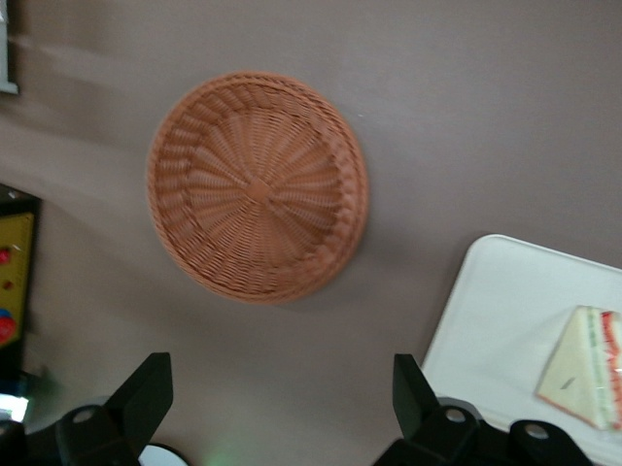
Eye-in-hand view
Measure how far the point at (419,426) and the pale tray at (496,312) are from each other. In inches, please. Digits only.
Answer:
17.7
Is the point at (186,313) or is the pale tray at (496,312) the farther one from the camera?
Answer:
point at (186,313)
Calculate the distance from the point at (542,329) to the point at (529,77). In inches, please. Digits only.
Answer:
12.6
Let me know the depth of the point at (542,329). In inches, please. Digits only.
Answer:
19.6
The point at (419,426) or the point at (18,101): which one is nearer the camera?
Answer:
point at (419,426)
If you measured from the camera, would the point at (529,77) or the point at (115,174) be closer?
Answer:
point at (529,77)
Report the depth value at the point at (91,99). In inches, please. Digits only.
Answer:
21.4
